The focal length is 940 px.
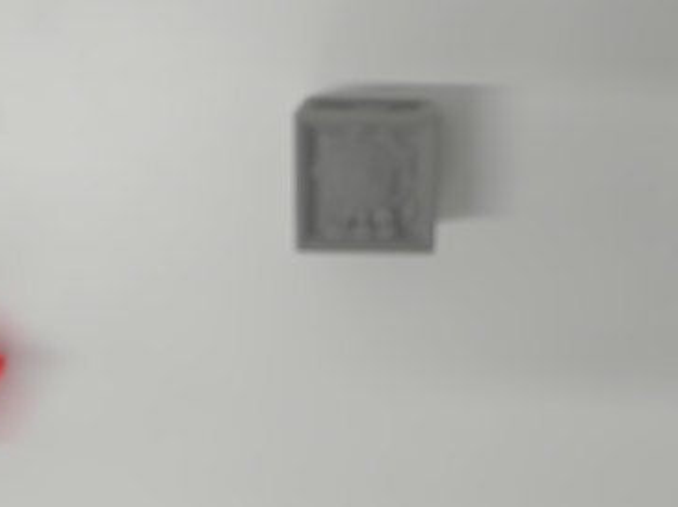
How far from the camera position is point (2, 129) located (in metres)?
0.412

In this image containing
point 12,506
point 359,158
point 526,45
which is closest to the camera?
point 359,158

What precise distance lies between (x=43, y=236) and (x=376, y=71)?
16.3 centimetres

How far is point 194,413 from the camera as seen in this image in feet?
1.439

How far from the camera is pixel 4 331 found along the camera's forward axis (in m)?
0.434

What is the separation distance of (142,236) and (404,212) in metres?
0.127

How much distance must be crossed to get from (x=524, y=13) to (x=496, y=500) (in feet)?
0.731

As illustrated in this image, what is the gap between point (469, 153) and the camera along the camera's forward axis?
0.406 metres

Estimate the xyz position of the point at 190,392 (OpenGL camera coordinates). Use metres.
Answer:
(-0.069, -0.065, -0.436)

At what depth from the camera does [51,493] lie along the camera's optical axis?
45.1cm

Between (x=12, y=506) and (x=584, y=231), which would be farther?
(x=12, y=506)

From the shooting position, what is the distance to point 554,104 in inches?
15.72

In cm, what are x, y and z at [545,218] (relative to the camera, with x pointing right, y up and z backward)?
(9.1, 1.6, -41.0)

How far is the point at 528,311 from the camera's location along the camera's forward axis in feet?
1.379

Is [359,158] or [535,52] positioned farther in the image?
[535,52]

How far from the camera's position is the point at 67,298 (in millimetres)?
429

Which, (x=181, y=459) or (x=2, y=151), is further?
(x=181, y=459)

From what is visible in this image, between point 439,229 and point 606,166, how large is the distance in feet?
0.252

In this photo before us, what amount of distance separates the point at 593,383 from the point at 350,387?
112 millimetres

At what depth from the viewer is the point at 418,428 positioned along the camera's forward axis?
17.14 inches

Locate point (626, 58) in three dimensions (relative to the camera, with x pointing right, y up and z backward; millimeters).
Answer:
(120, 81, -394)

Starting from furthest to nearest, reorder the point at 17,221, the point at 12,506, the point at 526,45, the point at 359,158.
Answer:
1. the point at 12,506
2. the point at 17,221
3. the point at 526,45
4. the point at 359,158

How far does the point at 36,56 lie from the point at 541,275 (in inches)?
9.26
